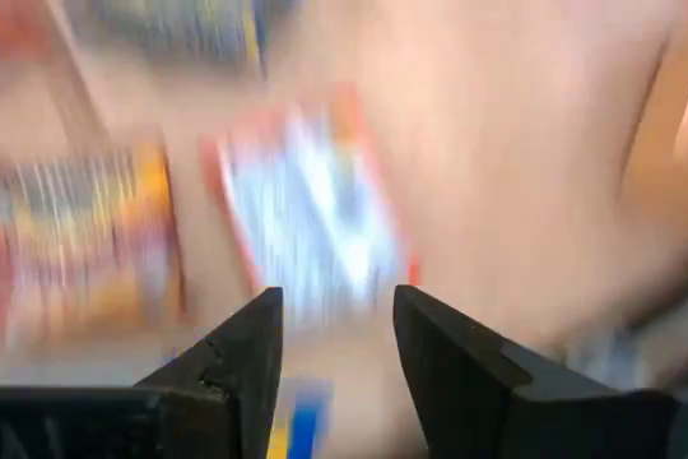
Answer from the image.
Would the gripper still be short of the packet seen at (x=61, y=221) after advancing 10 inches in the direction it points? no
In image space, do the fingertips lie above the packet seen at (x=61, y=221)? no
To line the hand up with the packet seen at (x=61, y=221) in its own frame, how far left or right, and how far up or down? left 5.9 inches and down 0.9 inches
